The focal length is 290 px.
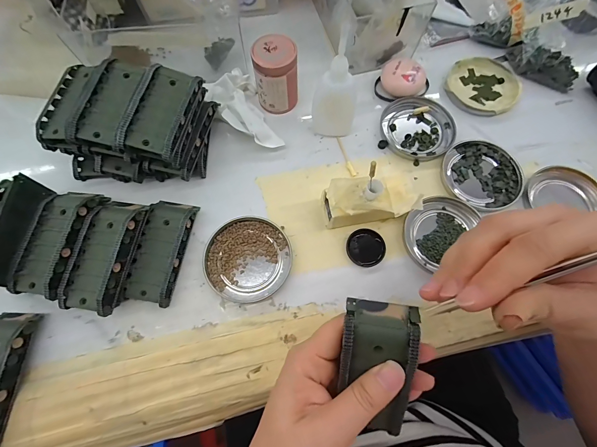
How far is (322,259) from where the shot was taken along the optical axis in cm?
27.7

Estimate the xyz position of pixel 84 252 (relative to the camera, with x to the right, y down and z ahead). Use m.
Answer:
(-0.186, 0.025, 0.253)

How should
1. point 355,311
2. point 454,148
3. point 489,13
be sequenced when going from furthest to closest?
point 489,13 > point 454,148 > point 355,311

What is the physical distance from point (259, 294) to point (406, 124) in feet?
0.804

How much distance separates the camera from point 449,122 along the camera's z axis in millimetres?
323

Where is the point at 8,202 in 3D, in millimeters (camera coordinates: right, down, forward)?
(-253, -19, 254)

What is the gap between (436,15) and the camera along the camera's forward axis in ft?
1.254

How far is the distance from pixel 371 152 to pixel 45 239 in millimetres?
323

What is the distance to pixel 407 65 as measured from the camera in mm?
325

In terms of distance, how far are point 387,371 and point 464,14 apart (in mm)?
445

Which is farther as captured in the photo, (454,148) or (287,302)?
(454,148)

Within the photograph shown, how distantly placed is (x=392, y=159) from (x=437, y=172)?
4.8 centimetres

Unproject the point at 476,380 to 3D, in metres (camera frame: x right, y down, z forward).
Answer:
(0.267, 0.235, 0.435)

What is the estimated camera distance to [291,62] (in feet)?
0.933

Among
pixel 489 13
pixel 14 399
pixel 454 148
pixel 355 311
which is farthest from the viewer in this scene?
pixel 489 13

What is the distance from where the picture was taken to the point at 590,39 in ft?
1.287

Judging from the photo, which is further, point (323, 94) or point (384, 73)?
point (384, 73)

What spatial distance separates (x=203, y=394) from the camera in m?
0.231

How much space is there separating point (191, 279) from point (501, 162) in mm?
335

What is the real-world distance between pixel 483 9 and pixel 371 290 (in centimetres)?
38.6

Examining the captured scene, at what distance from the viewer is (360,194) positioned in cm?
26.0

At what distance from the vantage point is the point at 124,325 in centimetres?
25.5
